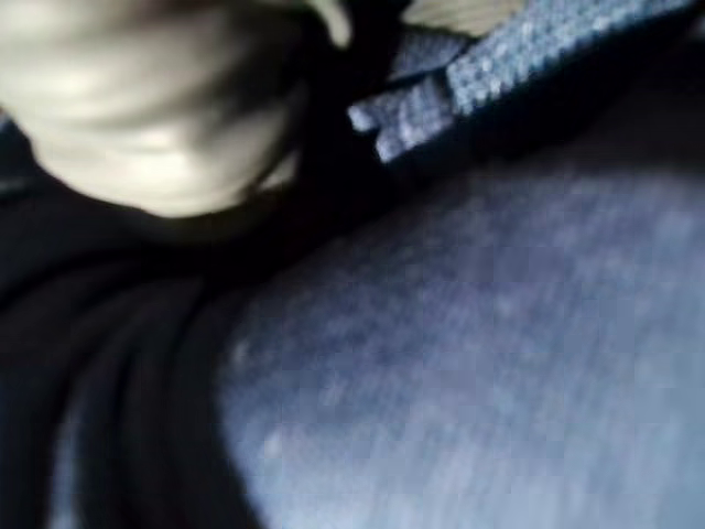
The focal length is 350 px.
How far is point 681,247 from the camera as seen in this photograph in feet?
0.169

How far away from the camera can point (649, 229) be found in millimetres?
56

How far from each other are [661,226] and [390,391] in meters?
0.051

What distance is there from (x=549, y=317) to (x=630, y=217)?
2.3cm

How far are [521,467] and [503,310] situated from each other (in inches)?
0.96

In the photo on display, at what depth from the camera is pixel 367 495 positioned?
50 millimetres

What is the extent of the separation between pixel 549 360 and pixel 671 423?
0.048ft

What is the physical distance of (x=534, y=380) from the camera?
0.051 metres

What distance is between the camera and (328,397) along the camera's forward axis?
0.061m

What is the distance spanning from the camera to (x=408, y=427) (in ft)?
0.176

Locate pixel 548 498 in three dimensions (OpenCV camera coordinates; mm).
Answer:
(25, 26, 42)

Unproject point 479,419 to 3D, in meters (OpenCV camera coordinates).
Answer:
(0.021, 0.020, 0.051)

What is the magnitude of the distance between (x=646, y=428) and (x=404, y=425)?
0.030 m

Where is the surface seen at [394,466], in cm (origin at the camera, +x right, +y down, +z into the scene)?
(0.9, 2.7, 5.1)

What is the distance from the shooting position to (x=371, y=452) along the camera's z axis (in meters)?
0.053

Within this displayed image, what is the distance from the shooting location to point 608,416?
0.146 ft

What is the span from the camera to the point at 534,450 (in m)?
0.046
